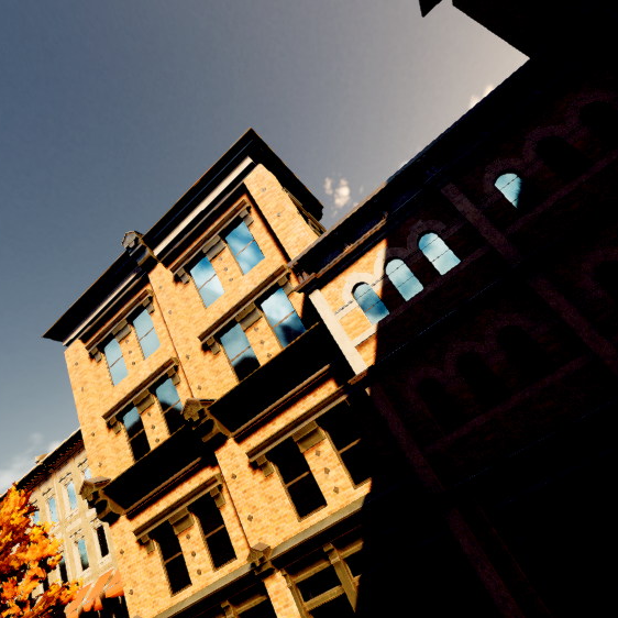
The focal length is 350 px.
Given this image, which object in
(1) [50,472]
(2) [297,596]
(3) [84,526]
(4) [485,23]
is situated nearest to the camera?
(2) [297,596]

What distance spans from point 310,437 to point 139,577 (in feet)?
23.8

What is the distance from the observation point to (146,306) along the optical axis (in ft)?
42.8

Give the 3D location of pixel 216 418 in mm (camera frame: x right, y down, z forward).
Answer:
(-2682, 3165, 10167)

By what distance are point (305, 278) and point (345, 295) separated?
1.17 meters

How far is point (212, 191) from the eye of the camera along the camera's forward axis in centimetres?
1242

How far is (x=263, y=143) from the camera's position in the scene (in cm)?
1231

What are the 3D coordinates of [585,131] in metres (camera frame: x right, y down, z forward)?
(5.63, -3.61, 7.10)

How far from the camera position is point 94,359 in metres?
14.0

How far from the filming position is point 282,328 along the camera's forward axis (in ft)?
34.4

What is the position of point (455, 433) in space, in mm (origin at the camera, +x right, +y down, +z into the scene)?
(2964, 2522, 6978)

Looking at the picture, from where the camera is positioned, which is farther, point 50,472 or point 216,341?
point 50,472

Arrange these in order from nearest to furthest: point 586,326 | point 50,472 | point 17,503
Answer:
point 586,326, point 17,503, point 50,472

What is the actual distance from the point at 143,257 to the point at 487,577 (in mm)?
13401

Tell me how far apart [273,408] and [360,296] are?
394 centimetres

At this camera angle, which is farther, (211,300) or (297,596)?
(211,300)

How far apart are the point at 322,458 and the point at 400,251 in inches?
218

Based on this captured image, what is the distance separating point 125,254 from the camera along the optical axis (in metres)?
13.3

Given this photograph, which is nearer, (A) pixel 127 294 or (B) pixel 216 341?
(B) pixel 216 341

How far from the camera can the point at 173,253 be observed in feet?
43.0

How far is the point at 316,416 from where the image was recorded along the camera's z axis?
29.8 ft

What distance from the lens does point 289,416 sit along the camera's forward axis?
962cm

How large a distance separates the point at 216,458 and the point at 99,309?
7.89 meters
